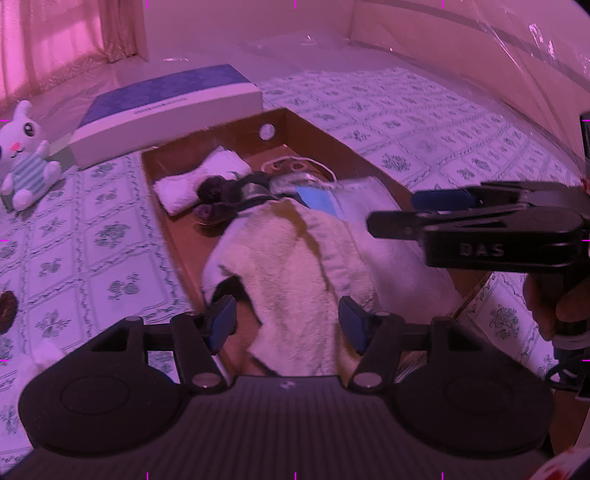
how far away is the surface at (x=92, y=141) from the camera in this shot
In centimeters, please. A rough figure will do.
36 centimetres
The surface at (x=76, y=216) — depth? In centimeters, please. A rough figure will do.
31 centimetres
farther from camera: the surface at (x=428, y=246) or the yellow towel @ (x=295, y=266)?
the yellow towel @ (x=295, y=266)
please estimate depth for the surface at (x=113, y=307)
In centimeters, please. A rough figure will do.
22 centimetres
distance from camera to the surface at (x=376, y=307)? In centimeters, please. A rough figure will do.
20 centimetres
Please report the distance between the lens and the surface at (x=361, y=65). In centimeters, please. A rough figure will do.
85 centimetres
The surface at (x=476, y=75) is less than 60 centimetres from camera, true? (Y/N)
N
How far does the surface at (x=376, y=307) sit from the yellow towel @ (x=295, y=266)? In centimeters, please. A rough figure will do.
7 centimetres
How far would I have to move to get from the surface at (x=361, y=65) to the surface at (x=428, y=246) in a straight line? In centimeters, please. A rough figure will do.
99 centimetres
